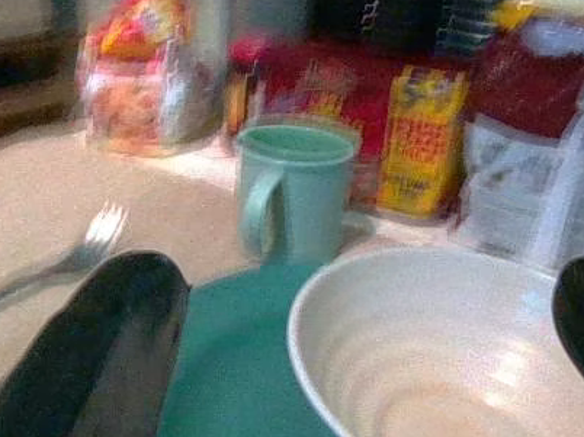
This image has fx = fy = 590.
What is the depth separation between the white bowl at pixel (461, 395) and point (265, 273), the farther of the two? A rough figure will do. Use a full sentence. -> In this image, point (265, 273) is behind the white bowl at pixel (461, 395) by roughly 2 inches.
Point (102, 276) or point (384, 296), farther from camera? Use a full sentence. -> Comparing how far point (102, 276) and point (384, 296) are from the camera, the farther is point (384, 296).
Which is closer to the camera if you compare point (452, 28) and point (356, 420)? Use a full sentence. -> The nearer to the camera, of point (452, 28) and point (356, 420), is point (356, 420).
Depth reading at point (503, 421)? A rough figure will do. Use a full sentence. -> Along the camera's viewing axis, point (503, 421) is 10 inches out.
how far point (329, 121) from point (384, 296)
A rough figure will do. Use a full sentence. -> From point (329, 121) to point (384, 296) it is 9 inches.
